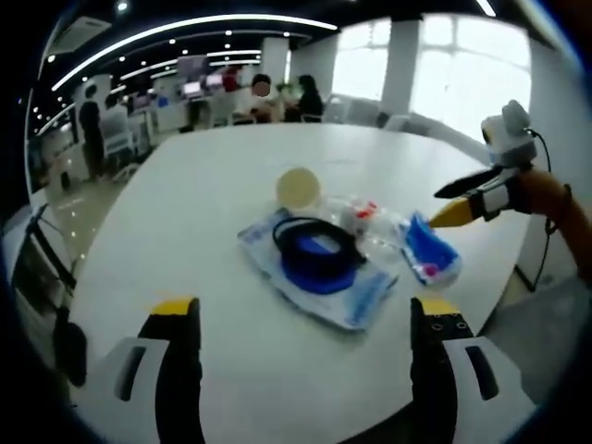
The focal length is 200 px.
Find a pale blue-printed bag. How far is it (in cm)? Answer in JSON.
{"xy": [319, 282], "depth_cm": 22.9}
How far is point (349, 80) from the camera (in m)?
3.17
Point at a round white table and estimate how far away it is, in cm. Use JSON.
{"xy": [185, 222], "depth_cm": 31.0}
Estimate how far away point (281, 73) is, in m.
4.30
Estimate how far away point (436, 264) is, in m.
0.26
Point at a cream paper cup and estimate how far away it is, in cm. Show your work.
Position in the image: (299, 189)
Edge pixels: (275, 192), (319, 184)
Size in the image = √((319 − 275)² + (192 − 184)²) = 45 px
True size ≈ 7.3 cm
Distance = focal length × true size ÷ size in the image = 200 × 7.3 ÷ 45 = 32.4 cm
